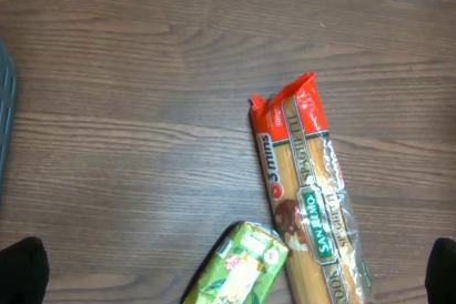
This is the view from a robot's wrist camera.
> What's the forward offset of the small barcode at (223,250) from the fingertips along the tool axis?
20.0 centimeters
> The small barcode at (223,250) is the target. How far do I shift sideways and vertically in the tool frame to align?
0.7 centimeters left, then 19.3 centimeters down
